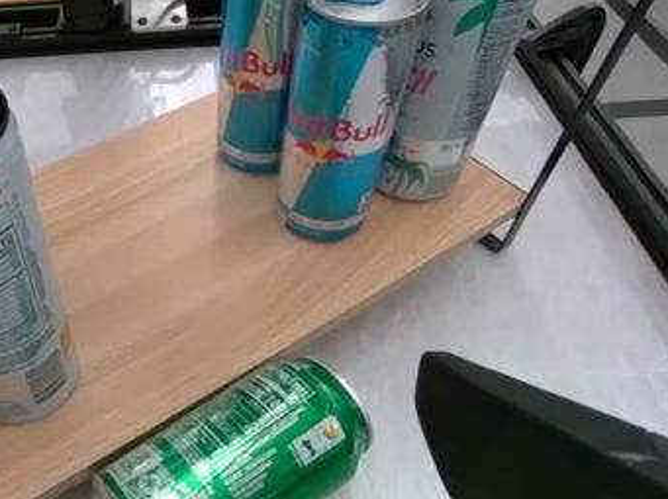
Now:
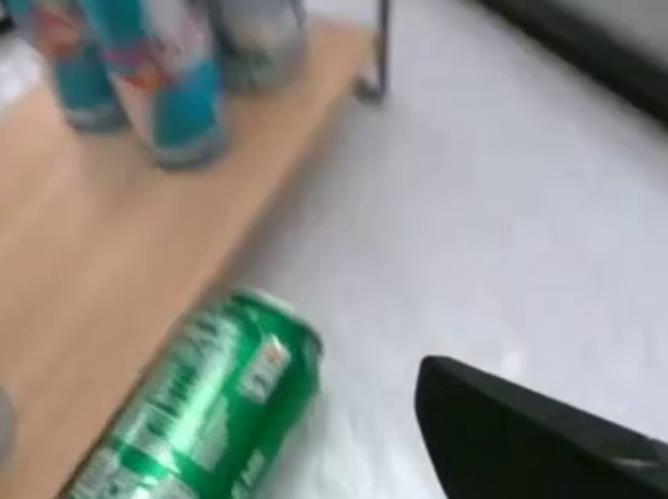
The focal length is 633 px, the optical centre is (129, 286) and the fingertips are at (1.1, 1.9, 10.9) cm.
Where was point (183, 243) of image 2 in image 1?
[280, 300]
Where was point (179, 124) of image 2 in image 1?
[324, 200]
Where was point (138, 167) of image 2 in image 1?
[266, 218]
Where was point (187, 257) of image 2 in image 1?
[280, 313]
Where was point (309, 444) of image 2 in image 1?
out of view
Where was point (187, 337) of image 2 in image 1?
[258, 381]
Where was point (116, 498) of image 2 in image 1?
[149, 490]
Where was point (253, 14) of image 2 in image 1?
[431, 136]
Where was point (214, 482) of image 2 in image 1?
out of view
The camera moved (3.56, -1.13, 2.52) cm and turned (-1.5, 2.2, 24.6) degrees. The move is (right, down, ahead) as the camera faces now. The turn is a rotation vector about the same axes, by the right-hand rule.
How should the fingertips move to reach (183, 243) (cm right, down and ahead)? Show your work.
Match in image 1: (280, 300)
Lens distortion: small
Without the rotation = (280, 300) rotated by (1.5, -2.2, -24.6) degrees = (244, 225)
Parallax in x = 244 - 183 = 61 px
Pixels from centre = 244 - 129 = 115 px
Depth = (focal length * move right - pixels from centre * move ahead) / parallax = (633 * 3.56 - 115 * 2.52) / 61 = (2253.48 - 289.8) / 61 = 1963.68 / 61 = 32.2 cm
Right of the camera = (x - centre x) * depth / focal length = (183 - 129) * 32.2 / 633 = 2.7 cm
Down from the camera = (y - centre y) * depth / focal length = (243 - 286) * 32.2 / 633 = -2.2 cm
From the fingertips = (right, down, depth) - fingertips = (2.7, -2.2, 32.2) - (1.1, 1.9, 10.9) = (1.6, -4.1, 21.3) cm
Would the fingertips close on that exact spot? no
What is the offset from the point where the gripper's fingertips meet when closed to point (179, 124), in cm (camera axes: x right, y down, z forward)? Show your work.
Match in image 1: (324, 200)
Lens distortion: small
Without the rotation = (324, 200) rotated by (1.5, -2.2, -24.6) degrees = (243, 116)
Parallax in x = 243 - 179 = 64 px
Pixels from centre = 243 - 129 = 114 px
Depth = (focal length * move right - pixels from centre * move ahead) / parallax = (633 * 3.56 - 114 * 2.52) / 64 = (2253.48 - 287.28) / 64 = 1966.2 / 64 = 30.7 cm
Right of the camera = (x - centre x) * depth / focal length = (179 - 129) * 30.7 / 633 = 2.4 cm
Down from the camera = (y - centre y) * depth / focal length = (124 - 286) * 30.7 / 633 = -7.9 cm
From the fingertips = (right, down, depth) - fingertips = (2.4, -7.9, 30.7) - (1.1, 1.9, 10.9) = (1.3, -9.8, 19.8) cm
Would the fingertips close on that exact spot? no
